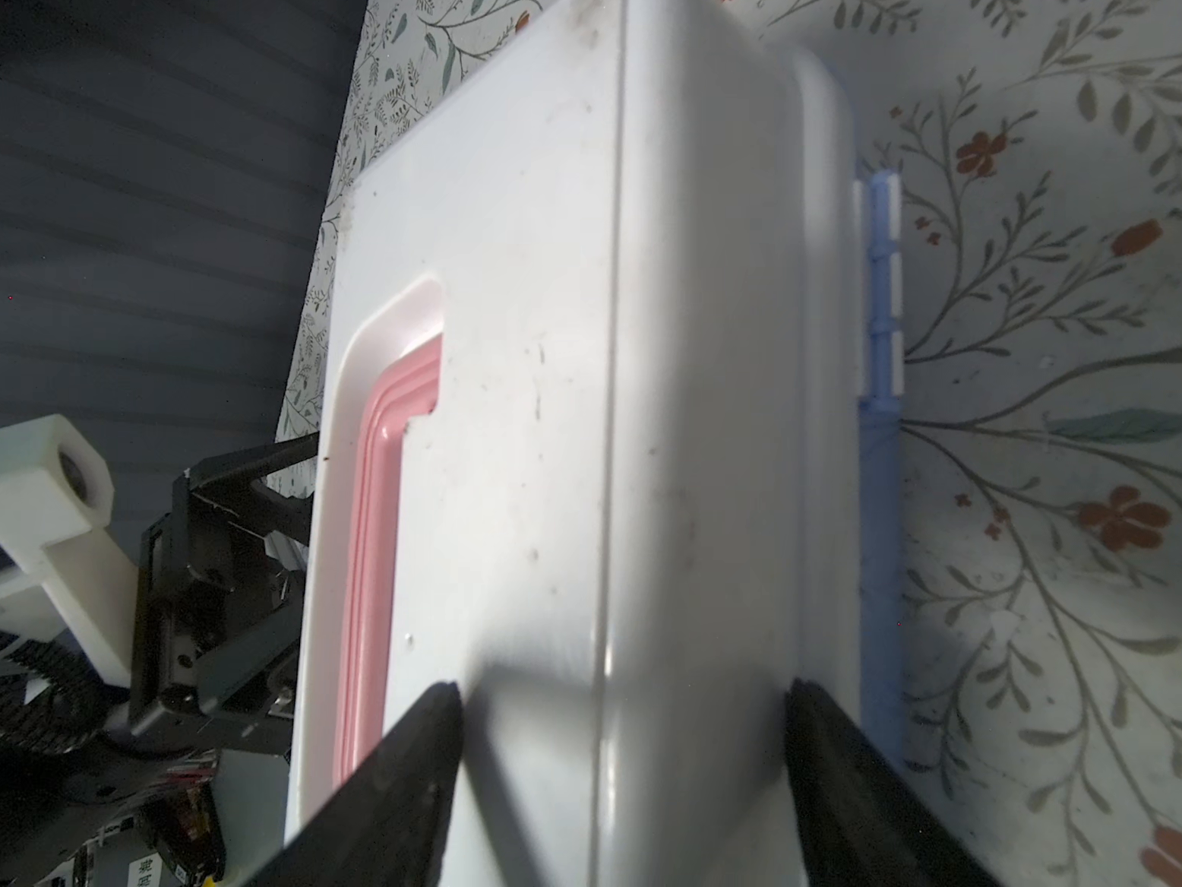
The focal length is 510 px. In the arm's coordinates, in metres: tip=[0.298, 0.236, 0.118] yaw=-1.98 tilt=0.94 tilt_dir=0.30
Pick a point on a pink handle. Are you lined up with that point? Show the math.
Pink handle: pixel (406, 388)
Where the gripper would land if lowered straight down: (621, 712)
Error right in the image ≈ -0.059 m
Error up in the image ≈ 0.064 m
Image right, in the arm's axes = (cos(yaw), sin(yaw)) = (cos(-1.98), sin(-1.98)) = (-0.398, -0.917)
Image up, in the arm's axes = (-sin(yaw), cos(yaw)) = (0.917, -0.398)
Move = error right × image right + error up × image up = -0.059 × (-0.398, -0.917) + 0.064 × (0.917, -0.398) = (0.082, 0.029) m
New position = tip + move = (0.298, 0.236) + (0.082, 0.029) = (0.380, 0.265) m
Distance to move = √(0.082² + 0.029²) = 0.087 m
Lined up (within 0.02 m)? 0.087 ≥ 0.02, so no
